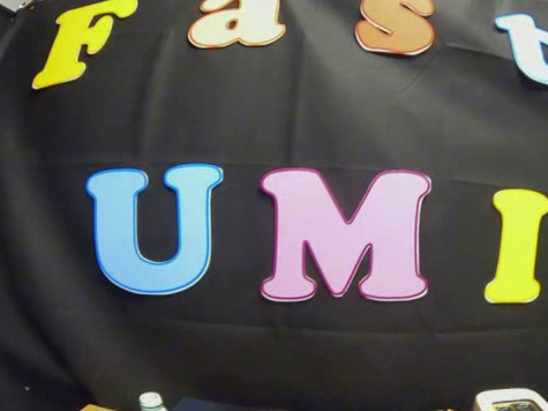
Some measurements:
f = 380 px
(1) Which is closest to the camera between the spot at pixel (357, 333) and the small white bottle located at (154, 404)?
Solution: The small white bottle located at (154, 404)
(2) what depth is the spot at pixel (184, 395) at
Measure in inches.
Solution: 32 inches
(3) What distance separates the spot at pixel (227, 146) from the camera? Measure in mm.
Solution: 829 millimetres
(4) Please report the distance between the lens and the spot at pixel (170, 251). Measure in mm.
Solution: 824 millimetres
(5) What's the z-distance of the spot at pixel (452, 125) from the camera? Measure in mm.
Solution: 794 millimetres
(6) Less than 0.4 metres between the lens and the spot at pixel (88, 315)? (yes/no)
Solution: No
